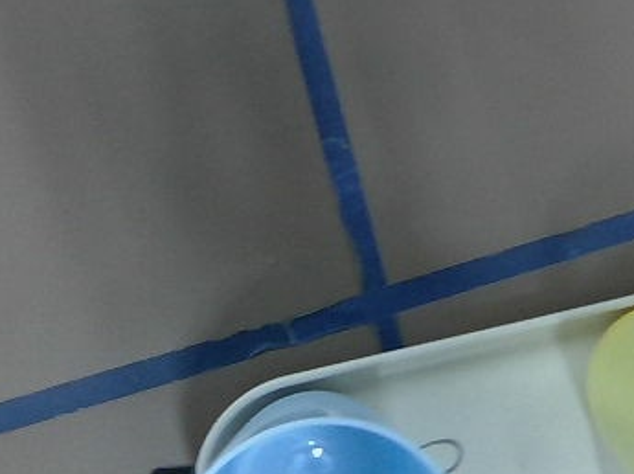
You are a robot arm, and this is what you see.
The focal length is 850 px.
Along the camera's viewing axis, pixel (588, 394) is 28.8 centimeters out.
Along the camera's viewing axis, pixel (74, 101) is 29.0 centimeters out.
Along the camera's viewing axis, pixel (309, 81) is 29.3 centimeters out.
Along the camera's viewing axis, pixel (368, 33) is 29.3 centimeters out.
